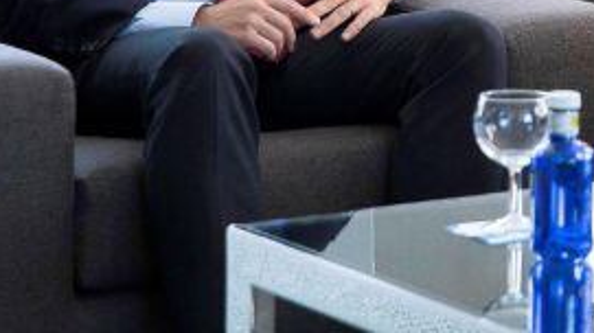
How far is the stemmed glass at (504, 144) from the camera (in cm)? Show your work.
Edges: (520, 89), (487, 244)
Real size ≈ 16.1 cm
Size in pixels = √((520 - 487)² + (244 - 89)²) = 158 px
Focal length ≈ 2180 px
Distance from the camera = focal length · real size / size in pixels = 2180 · 16.1 / 158 = 222.1 cm
